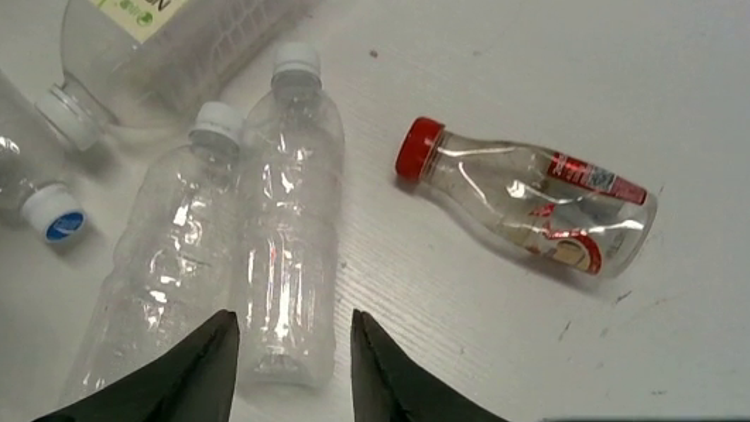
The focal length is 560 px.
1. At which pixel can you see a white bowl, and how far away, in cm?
not in the image
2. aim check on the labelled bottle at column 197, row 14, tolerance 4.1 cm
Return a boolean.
false
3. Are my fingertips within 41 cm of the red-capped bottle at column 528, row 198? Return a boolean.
true
